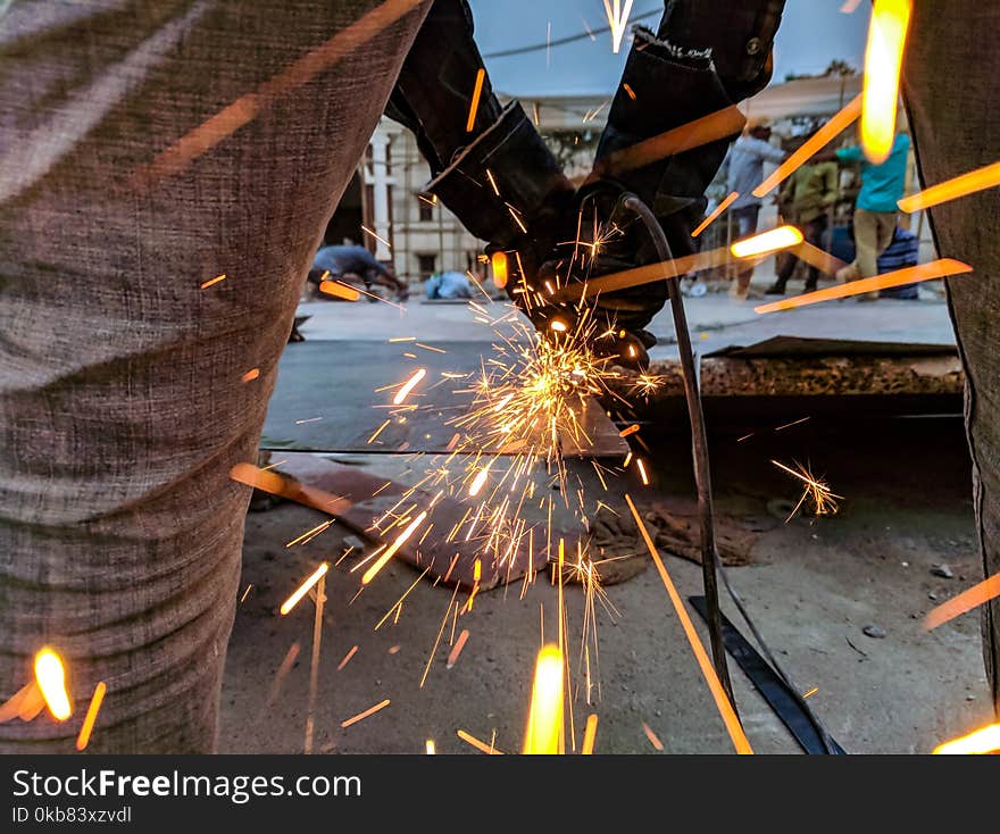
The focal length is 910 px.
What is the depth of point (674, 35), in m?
0.905
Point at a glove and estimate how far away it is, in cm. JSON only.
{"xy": [509, 197], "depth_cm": 99.4}
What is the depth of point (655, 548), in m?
1.096
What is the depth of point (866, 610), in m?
0.975
